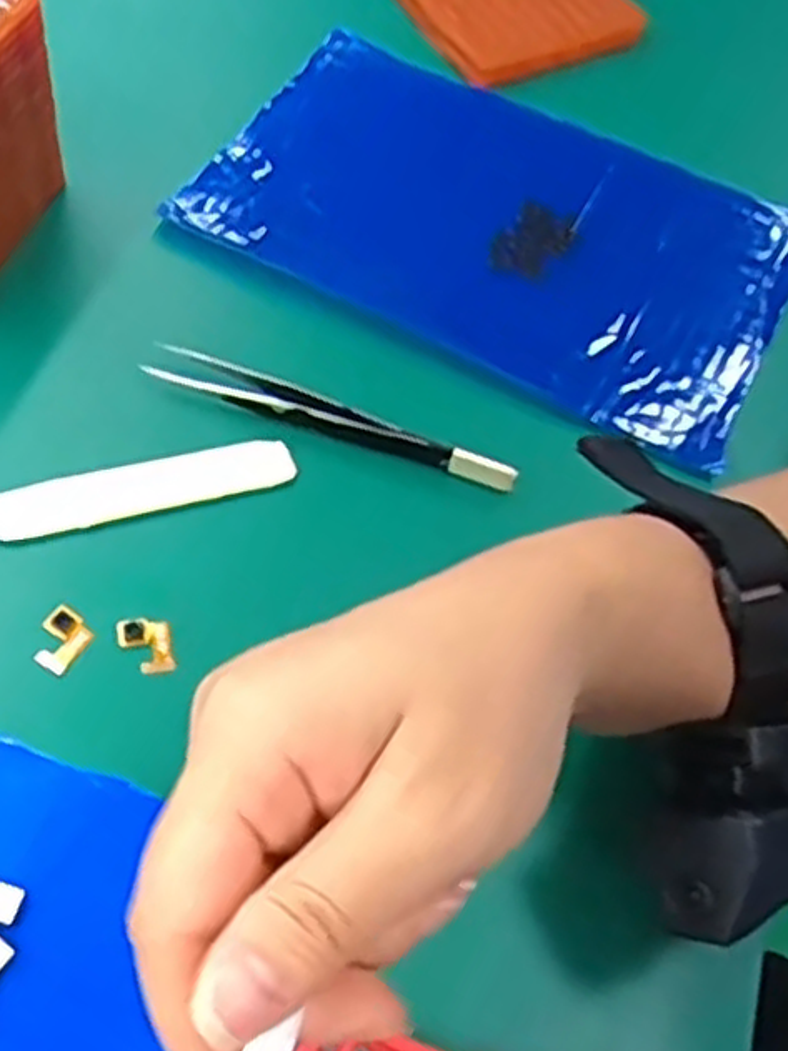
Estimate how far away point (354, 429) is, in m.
0.345
